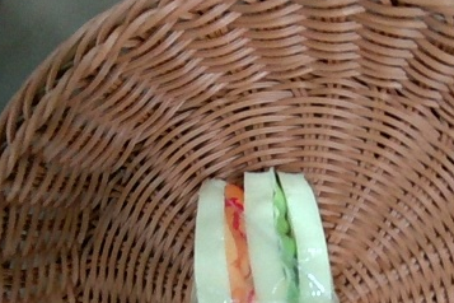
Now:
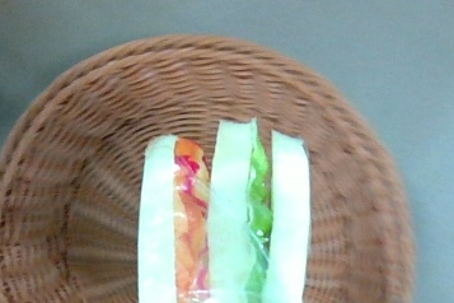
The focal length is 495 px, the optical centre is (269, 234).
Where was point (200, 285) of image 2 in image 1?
moved
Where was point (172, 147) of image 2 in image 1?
moved
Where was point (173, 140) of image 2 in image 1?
moved
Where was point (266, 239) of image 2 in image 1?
moved
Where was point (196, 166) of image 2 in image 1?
moved
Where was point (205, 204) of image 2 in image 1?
moved
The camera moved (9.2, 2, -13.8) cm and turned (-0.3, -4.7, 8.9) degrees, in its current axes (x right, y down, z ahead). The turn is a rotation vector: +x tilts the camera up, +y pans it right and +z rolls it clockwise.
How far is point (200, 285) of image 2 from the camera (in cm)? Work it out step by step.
Match in image 1: it moved, so can't triangulate
Estimated depth: about 12.9 cm
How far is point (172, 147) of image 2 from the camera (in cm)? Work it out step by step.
Match in image 1: it moved, so can't triangulate
Estimated depth: about 15.5 cm
